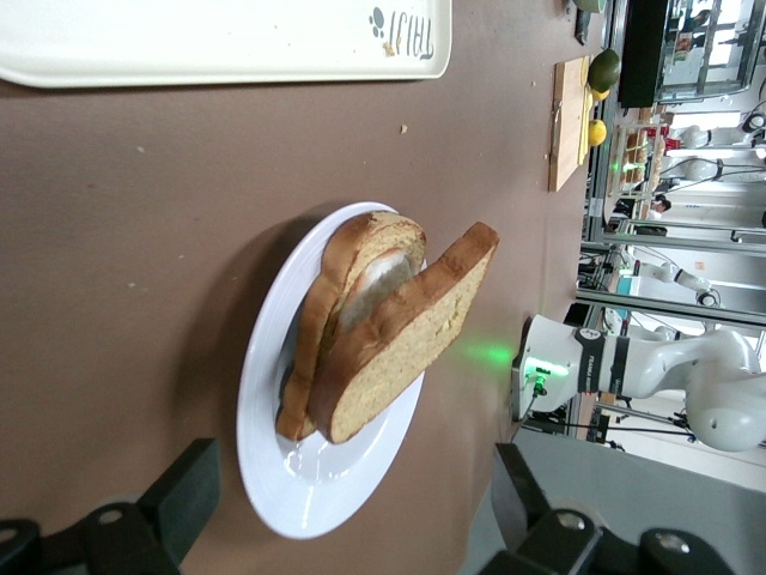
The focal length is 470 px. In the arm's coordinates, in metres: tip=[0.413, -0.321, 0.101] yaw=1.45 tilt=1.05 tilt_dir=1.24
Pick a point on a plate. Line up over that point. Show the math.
Plate: at (304, 485)
Going straight down, the gripper lands at: (161, 395)
Gap right in the image ≈ 0.068 m
Gap up in the image ≈ -0.088 m
Image right, in the arm's axes = (cos(yaw), sin(yaw)) = (cos(1.45), sin(1.45)) = (0.121, 0.993)
Image up, in the arm's axes = (-sin(yaw), cos(yaw)) = (-0.993, 0.121)
Move = gap right × image right + gap up × image up = 0.068 × (0.121, 0.993) + (-0.088) × (-0.993, 0.121) = (0.096, 0.057) m
Target = tip + move = (0.413, -0.321) + (0.096, 0.057) = (0.509, -0.264) m
Distance to move = √(0.096² + 0.057²) = 0.112 m
Lined up before the move (within 0.02 m)? 0.112 ≥ 0.02, so no
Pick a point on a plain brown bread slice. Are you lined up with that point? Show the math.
Plain brown bread slice: at (378, 358)
Going straight down, the gripper lands at: (161, 395)
Gap right in the image ≈ 0.075 m
Gap up in the image ≈ 0.005 m
Image right, in the arm's axes = (cos(yaw), sin(yaw)) = (cos(1.45), sin(1.45)) = (0.121, 0.993)
Image up, in the arm's axes = (-sin(yaw), cos(yaw)) = (-0.993, 0.121)
Move = gap right × image right + gap up × image up = 0.075 × (0.121, 0.993) + 0.005 × (-0.993, 0.121) = (0.004, 0.075) m
Target = tip + move = (0.413, -0.321) + (0.004, 0.075) = (0.417, -0.246) m
Distance to move = √(0.004² + 0.075²) = 0.075 m
Lined up (within 0.02 m)? 0.075 ≥ 0.02, so no
